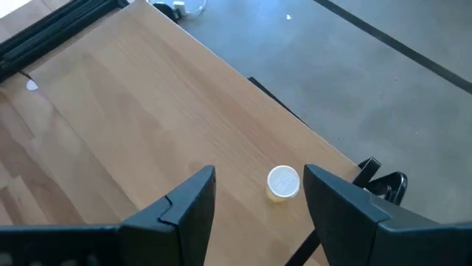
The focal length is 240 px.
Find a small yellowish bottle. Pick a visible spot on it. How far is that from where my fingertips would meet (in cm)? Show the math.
Where the fingertips would meet: at (263, 175), depth ≈ 10.9 cm
Small yellowish bottle: at (284, 183), depth ≈ 19.5 cm
Forward = object depth - fingertip depth = 19.5 - 10.9 = 8.6 cm
Right of the fingertips ≈ 2.5 cm
Down from the fingertips ≈ 2.2 cm
Total distance = √(forward² + right² + down²) = √(8.6² + 2.5² + 2.2²) = 9.2 cm
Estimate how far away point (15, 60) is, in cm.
49.6
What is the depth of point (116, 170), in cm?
26.5
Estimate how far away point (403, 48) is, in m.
1.539
